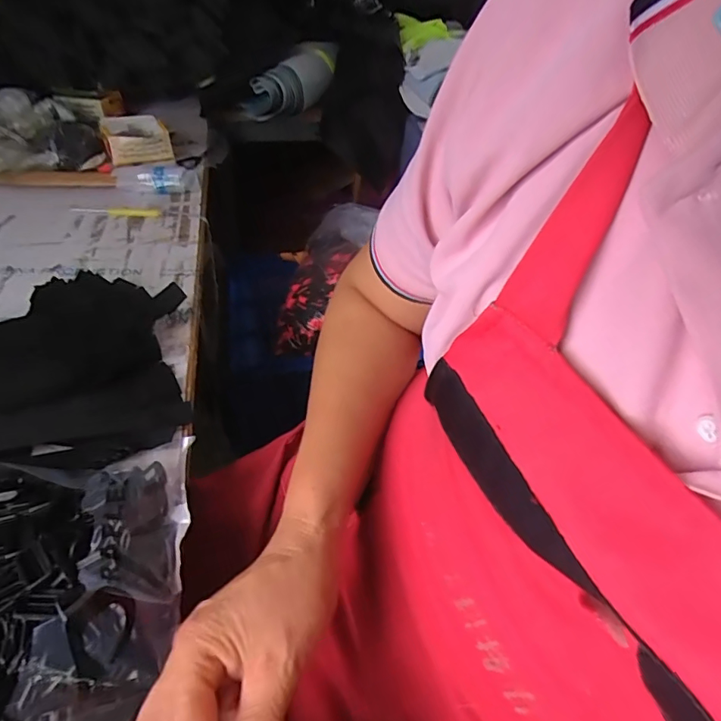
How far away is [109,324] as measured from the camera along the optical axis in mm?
486

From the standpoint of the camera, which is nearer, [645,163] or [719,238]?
[719,238]

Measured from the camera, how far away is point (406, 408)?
0.350 metres

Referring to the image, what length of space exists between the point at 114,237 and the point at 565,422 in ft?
2.095

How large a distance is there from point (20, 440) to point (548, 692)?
41.9cm

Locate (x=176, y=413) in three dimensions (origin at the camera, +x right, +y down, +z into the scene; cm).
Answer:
(-16.9, 4.9, 45.2)

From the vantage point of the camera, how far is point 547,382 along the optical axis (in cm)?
20.8

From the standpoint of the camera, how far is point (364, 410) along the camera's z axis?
0.343 metres

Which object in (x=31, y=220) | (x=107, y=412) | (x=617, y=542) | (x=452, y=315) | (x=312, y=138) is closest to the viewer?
(x=617, y=542)

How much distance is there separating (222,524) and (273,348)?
388 millimetres

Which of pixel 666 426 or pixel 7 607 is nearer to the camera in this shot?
pixel 666 426

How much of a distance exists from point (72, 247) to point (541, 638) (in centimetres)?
66.8

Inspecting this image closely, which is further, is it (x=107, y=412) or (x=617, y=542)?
(x=107, y=412)

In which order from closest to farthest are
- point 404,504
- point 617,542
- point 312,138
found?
point 617,542 < point 404,504 < point 312,138

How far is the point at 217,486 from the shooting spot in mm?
466

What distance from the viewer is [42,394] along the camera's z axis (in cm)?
42.8

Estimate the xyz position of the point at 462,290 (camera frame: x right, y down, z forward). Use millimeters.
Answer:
(48, -33, 232)

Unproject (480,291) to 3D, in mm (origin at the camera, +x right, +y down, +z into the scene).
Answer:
(55, -32, 226)

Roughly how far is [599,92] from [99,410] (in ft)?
1.413

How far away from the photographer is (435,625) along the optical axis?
272 mm

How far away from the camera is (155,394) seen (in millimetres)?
463

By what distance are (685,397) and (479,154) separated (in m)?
0.133

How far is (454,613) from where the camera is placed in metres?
0.267
